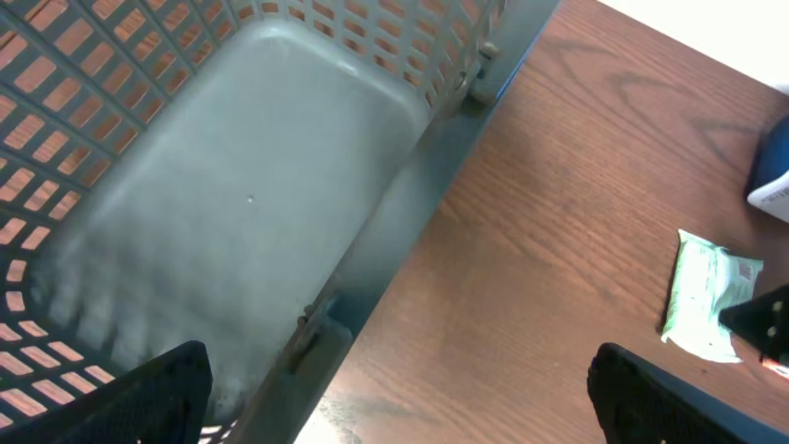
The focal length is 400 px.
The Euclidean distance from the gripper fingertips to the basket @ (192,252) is 13.0 in.
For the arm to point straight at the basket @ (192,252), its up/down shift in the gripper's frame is 4.5 in down.
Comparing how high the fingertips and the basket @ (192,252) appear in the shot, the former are lower.
